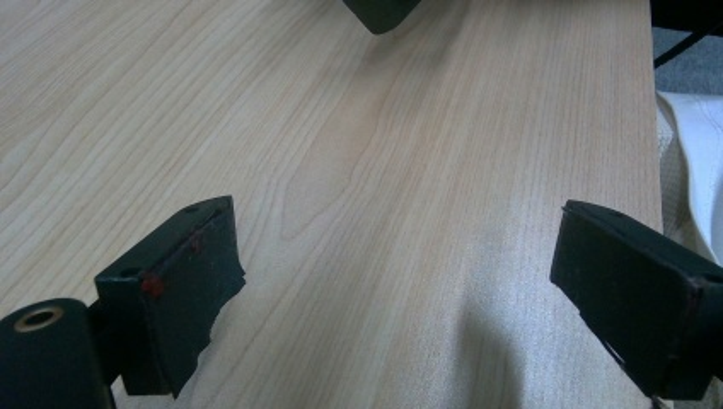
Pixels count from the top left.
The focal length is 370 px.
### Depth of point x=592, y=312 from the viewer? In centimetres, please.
8.3 cm

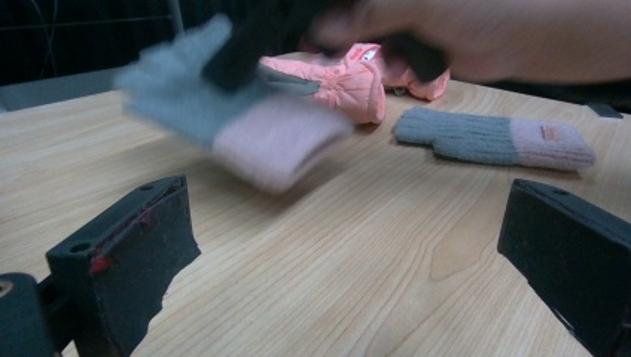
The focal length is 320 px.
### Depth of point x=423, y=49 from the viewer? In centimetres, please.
18.9 cm

